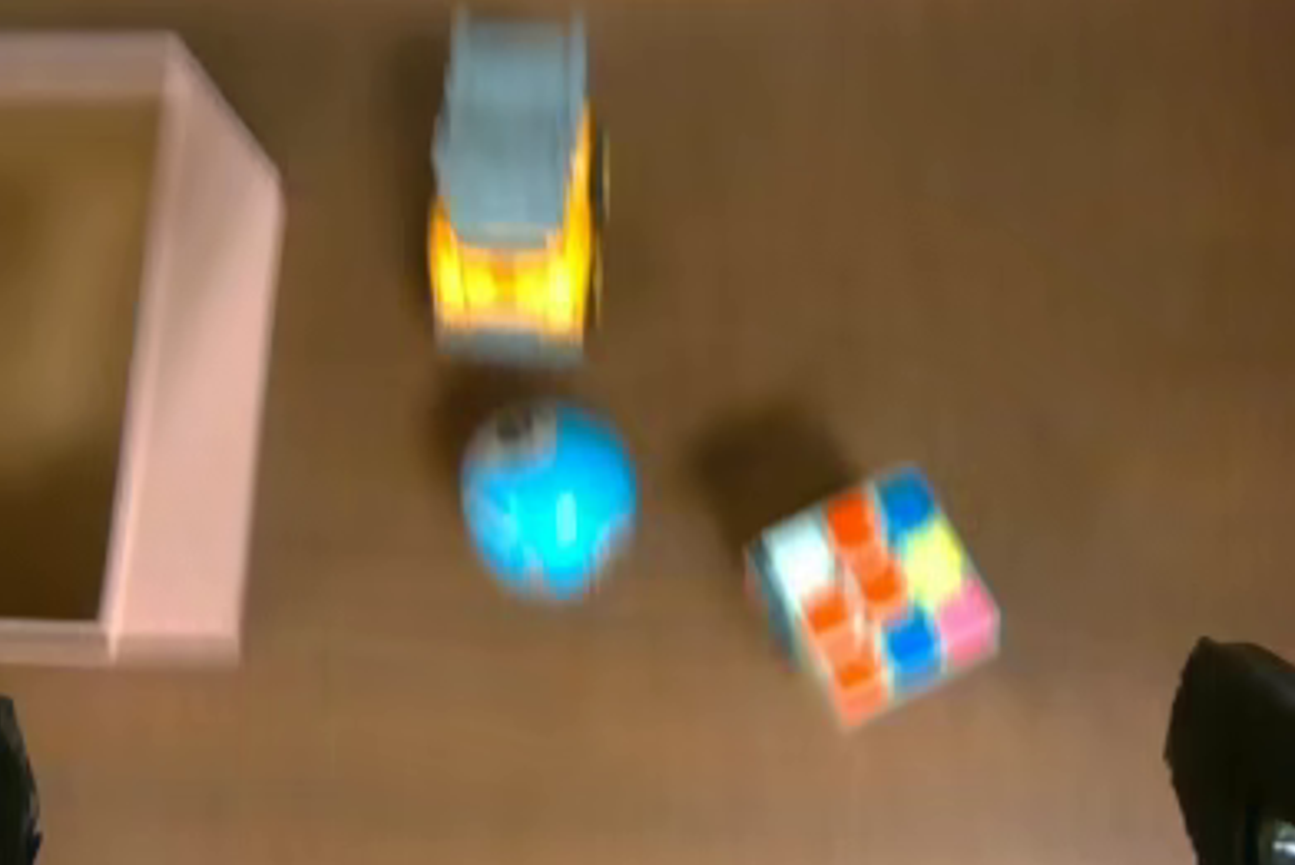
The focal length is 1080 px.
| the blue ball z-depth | 347 millimeters |
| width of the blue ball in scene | 56 millimeters |
